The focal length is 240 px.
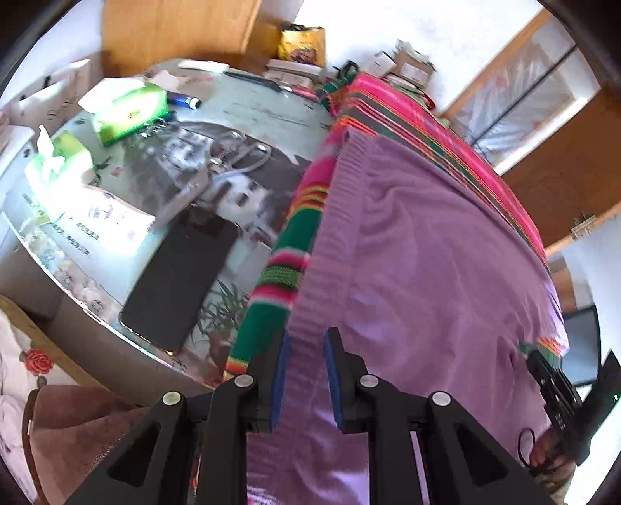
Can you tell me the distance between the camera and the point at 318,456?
0.100 meters

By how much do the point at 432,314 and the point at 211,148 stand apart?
1.178 feet

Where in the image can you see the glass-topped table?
[248, 109]

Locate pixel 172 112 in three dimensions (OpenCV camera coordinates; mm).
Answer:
(-242, -287, 304)

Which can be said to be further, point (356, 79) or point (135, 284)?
point (356, 79)

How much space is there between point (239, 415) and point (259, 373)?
0.073 ft

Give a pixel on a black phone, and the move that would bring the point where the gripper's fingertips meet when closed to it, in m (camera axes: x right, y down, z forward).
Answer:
[183, 284], offset (-0.133, -0.023, 0.098)

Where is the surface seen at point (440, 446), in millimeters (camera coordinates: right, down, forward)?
(37, 48, 45)

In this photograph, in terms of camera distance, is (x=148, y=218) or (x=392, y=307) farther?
(x=148, y=218)

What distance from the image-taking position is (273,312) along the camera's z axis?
14.0 centimetres

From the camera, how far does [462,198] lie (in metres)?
0.253

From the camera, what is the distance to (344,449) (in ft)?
0.344

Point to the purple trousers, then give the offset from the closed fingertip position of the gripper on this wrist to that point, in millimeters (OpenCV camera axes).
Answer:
(419,249), offset (93, -55, 52)

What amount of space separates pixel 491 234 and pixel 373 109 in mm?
250

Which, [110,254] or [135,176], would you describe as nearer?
[110,254]

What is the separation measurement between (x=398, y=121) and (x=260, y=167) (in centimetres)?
22.6

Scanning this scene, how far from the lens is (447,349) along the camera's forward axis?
161mm

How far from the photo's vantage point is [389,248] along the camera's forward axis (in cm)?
16.7

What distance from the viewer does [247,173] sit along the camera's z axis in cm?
31.2

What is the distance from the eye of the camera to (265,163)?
0.329m
